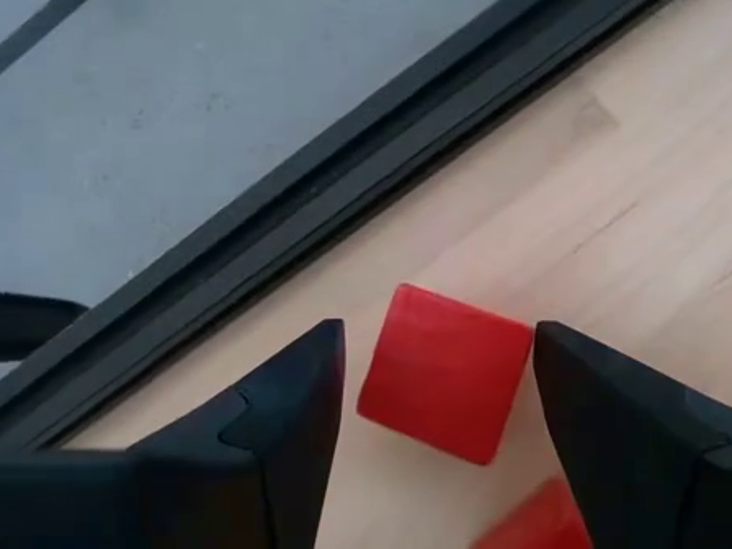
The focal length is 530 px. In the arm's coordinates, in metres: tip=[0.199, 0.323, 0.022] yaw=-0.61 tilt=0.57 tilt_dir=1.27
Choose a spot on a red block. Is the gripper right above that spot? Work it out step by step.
Red block: pixel (445, 370)
Where the gripper would land: (440, 353)
Offset right in the image ≈ 0.001 m
Offset up in the image ≈ -0.004 m
Image right, in the arm's axes = (cos(yaw), sin(yaw)) = (cos(-0.61), sin(-0.61)) = (0.820, -0.573)
Image up, in the arm's axes = (-sin(yaw), cos(yaw)) = (0.573, 0.820)
Move = offset right × image right + offset up × image up = 0.001 × (0.820, -0.573) + (-0.004) × (0.573, 0.820) = (-0.001, -0.004) m
Goal = tip + move = (0.199, 0.323) + (-0.001, -0.004) = (0.198, 0.319) m
Distance to move = √((-0.001)² + (-0.004)²) = 0.004 m
Lined up (within 0.02 m)? 0.004 < 0.02, so yes
